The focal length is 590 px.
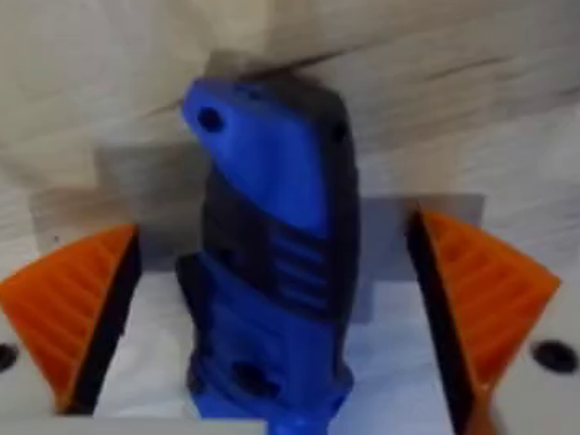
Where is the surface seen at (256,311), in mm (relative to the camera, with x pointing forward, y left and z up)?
(181, 11, -29)

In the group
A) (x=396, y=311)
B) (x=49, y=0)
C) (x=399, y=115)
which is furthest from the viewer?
(x=396, y=311)

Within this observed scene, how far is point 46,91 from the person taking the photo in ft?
0.59

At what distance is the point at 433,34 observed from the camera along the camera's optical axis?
0.18 m

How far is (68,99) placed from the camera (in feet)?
0.59

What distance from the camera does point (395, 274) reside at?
22.1 centimetres

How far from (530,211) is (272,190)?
99 millimetres

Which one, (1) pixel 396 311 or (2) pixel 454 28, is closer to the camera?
(2) pixel 454 28

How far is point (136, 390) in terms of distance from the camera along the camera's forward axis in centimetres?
24.1

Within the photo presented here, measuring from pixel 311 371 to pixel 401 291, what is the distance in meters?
0.06

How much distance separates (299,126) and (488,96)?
0.223ft

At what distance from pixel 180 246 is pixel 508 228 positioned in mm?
116

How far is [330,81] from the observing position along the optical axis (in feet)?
0.60

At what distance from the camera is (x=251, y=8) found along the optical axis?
0.565 ft

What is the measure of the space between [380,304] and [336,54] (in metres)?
0.10

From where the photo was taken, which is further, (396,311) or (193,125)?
(396,311)

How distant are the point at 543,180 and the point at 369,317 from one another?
7.9 centimetres

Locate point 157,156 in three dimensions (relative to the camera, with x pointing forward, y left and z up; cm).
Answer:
(19.2, 4.4, 2.0)

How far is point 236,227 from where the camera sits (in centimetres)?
17.5

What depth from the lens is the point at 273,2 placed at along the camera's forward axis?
0.563ft

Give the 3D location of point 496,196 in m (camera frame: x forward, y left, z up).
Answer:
(0.207, -0.071, 0.007)

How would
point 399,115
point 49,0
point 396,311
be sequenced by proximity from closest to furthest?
point 49,0
point 399,115
point 396,311

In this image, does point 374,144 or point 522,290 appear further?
point 374,144
